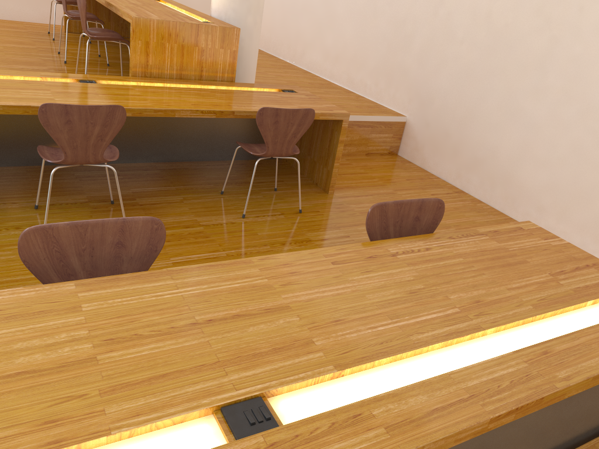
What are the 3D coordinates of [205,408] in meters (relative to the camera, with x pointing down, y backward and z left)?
(0.36, -1.02, 0.19)

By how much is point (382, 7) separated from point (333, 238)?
2.94 metres

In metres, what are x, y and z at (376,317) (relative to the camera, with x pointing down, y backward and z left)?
(0.25, -1.40, -0.21)

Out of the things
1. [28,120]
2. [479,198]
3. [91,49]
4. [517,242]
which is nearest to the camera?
[517,242]

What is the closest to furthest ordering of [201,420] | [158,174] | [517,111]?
[201,420], [158,174], [517,111]

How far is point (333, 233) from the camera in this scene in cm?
321

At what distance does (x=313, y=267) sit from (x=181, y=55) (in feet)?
8.35

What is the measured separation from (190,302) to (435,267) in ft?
2.72

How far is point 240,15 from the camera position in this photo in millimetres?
4107

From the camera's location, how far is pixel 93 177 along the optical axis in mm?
3389

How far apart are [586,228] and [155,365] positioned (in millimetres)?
3269

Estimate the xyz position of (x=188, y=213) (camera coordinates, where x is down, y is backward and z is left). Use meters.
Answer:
(-0.07, -3.14, 0.67)

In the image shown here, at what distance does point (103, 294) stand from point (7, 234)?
5.37 ft

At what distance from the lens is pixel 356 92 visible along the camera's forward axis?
18.0 feet

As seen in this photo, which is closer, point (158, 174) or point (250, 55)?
point (158, 174)

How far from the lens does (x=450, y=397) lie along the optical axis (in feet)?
3.82

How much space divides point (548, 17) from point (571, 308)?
271cm

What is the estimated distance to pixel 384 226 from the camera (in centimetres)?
195

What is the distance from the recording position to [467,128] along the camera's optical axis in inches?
168

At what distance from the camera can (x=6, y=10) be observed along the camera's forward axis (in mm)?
6014

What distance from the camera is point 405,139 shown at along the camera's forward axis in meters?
4.90

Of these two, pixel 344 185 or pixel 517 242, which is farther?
pixel 344 185

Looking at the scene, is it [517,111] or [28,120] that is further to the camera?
[517,111]
